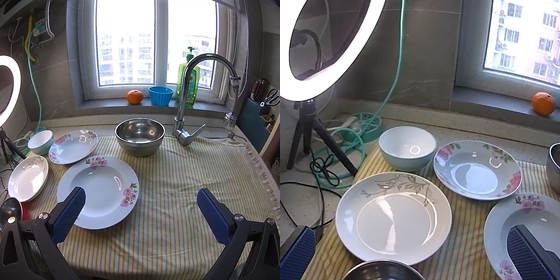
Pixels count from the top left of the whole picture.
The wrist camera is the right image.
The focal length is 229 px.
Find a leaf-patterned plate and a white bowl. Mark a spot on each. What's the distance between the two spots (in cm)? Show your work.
Leaf-patterned plate: pixel (393, 218), depth ≈ 36.8 cm
White bowl: pixel (407, 143), depth ≈ 47.1 cm
Difference across the image ≈ 13.2 cm
Depth difference = 47.1 - 36.8 = 10.3 cm
Distance = √(difference across the image² + depth difference²) = √(13.2² + 10.3²) = 16.7 cm
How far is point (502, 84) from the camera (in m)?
0.655
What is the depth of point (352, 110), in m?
0.698
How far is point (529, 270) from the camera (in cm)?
8.3
